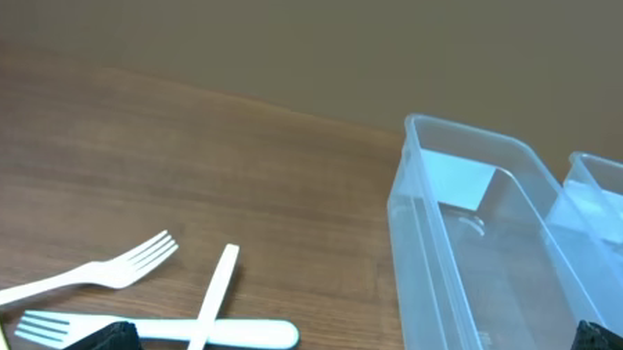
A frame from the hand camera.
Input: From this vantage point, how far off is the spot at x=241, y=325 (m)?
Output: 0.295 m.
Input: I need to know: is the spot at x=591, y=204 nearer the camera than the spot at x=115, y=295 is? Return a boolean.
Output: False
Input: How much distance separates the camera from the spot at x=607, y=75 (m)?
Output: 0.555 m.
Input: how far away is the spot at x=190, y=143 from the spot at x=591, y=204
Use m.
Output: 0.402 m.
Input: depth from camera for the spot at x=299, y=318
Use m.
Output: 0.317 m.
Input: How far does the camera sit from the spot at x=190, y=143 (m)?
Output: 0.487 m.
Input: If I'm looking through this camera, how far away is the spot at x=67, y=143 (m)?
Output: 0.440 m.
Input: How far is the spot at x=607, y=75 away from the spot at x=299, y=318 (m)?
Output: 0.519 m.
